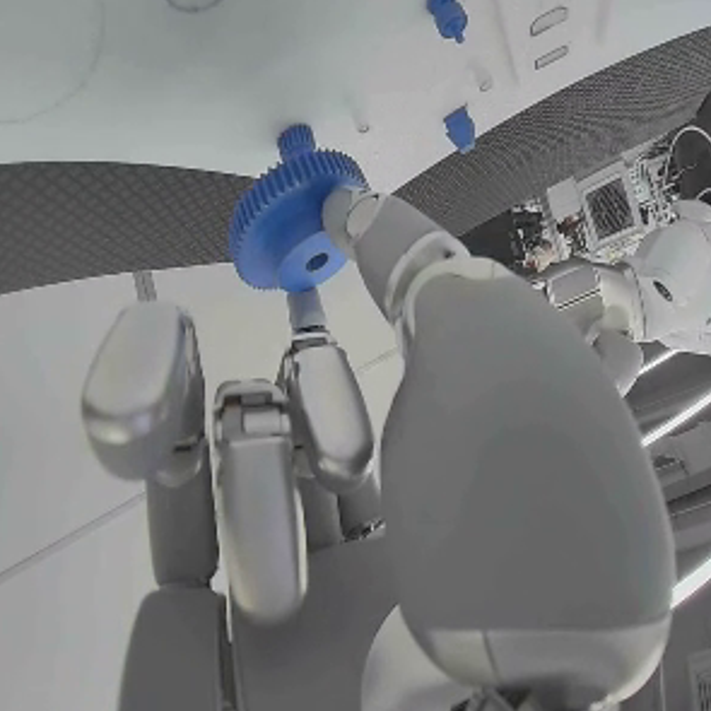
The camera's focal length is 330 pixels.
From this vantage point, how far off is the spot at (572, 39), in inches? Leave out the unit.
5.6
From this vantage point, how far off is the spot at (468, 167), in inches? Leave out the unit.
13.3
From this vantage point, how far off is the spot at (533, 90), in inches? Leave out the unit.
7.9
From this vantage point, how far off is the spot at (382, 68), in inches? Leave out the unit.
5.9
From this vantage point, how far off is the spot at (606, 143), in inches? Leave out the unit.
14.2
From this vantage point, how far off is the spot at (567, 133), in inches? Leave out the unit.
12.0
